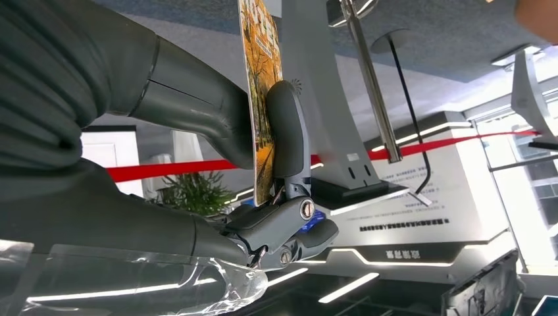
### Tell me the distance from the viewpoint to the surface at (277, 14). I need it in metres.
1.52

